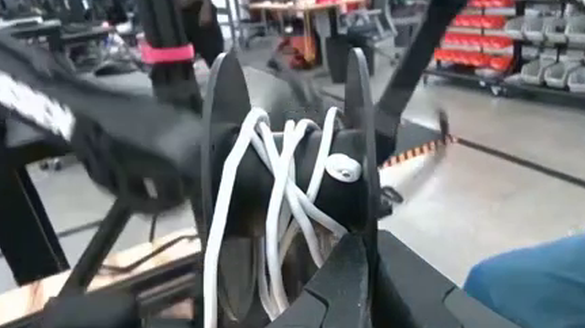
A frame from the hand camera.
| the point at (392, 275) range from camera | 8cm. |
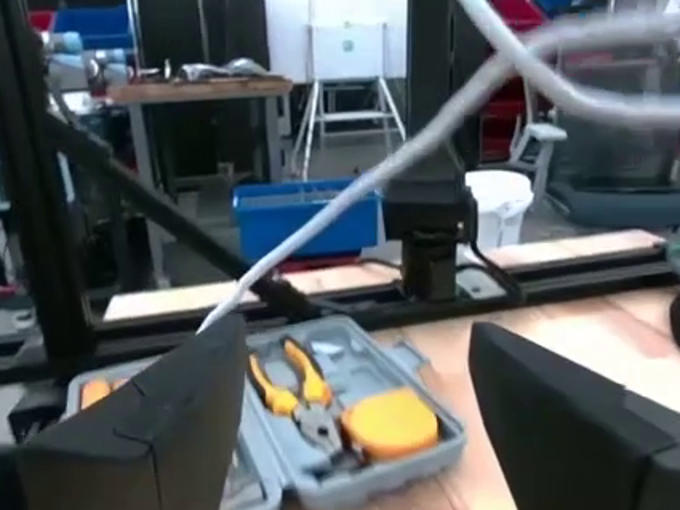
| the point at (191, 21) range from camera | 346cm. |
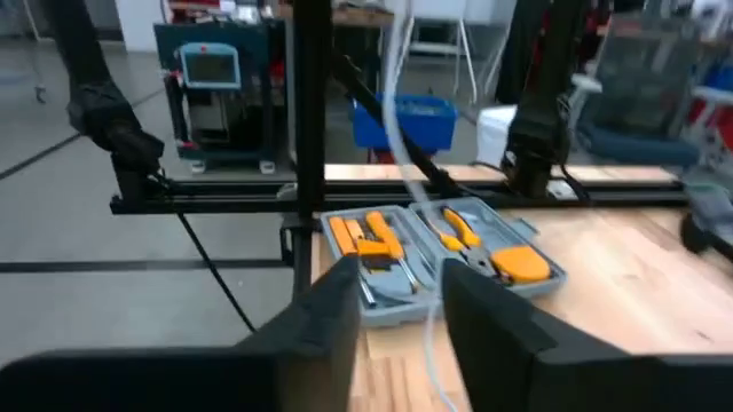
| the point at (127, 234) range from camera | 171cm. |
